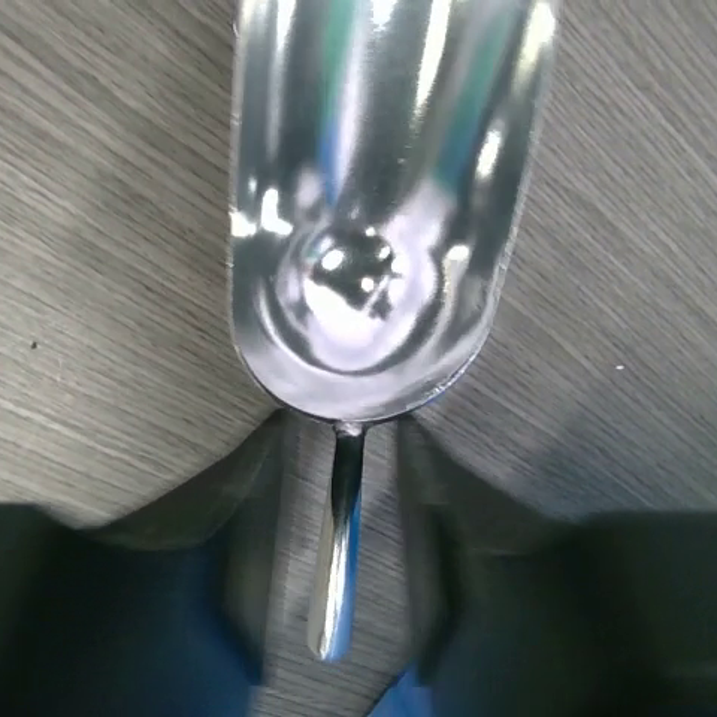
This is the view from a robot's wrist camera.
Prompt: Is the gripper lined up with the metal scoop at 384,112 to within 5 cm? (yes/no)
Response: no

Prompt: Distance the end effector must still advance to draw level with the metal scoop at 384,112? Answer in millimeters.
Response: roughly 29 mm

